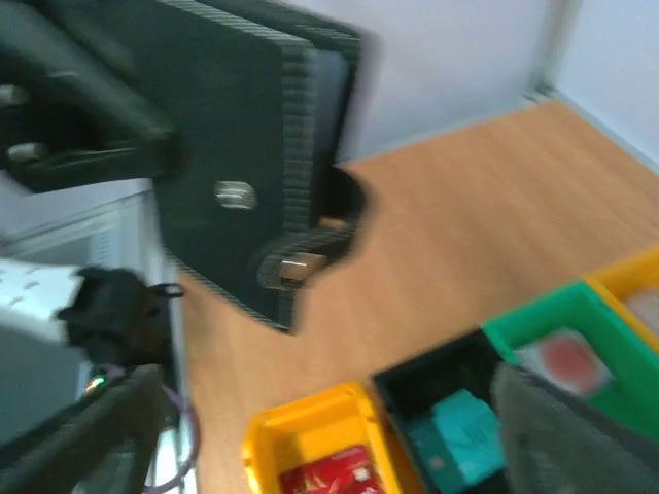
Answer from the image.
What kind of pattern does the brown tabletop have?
Wood grain

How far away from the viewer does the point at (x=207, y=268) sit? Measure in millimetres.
I'd say 148 millimetres.

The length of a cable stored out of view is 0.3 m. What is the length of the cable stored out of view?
0.3 m

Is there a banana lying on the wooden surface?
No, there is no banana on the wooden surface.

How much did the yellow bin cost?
Can't tell from the photo

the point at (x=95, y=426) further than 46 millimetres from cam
Yes.

